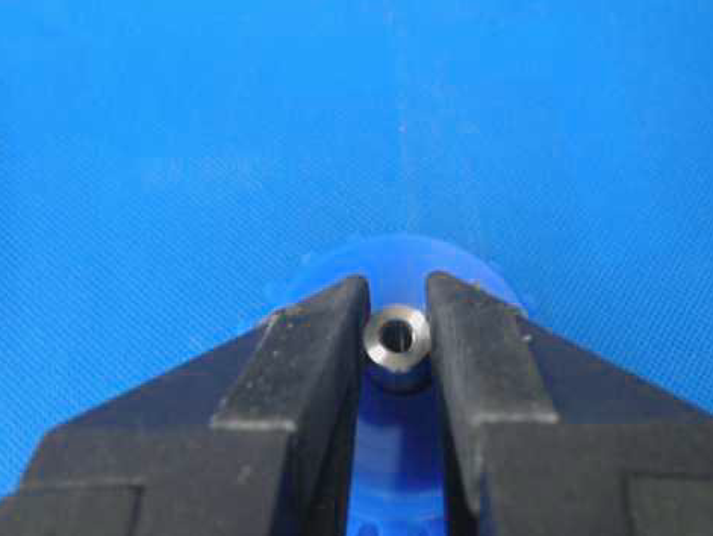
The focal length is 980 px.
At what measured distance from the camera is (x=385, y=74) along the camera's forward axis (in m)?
0.24

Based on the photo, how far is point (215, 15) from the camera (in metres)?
0.25

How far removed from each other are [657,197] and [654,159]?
1.0 cm

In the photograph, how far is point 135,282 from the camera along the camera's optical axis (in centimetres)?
22.0

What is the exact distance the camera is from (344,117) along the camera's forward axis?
236 mm

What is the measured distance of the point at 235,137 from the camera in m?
0.23

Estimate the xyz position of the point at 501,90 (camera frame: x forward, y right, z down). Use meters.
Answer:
(0.239, 0.035, -0.043)

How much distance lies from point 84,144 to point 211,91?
0.107ft

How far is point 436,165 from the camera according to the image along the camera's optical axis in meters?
0.23

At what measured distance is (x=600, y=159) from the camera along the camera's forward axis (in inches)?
9.09

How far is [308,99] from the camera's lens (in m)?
0.24

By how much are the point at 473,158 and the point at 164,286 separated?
7.7 centimetres

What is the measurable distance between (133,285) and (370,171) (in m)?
0.06

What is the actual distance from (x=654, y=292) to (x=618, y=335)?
1.4 centimetres

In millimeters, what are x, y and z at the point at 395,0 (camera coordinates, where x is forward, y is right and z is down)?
(250, 10, -68)

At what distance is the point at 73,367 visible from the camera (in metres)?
0.21

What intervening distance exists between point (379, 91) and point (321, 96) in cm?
1.4

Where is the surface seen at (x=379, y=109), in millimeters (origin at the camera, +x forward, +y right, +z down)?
(237, 5, -38)
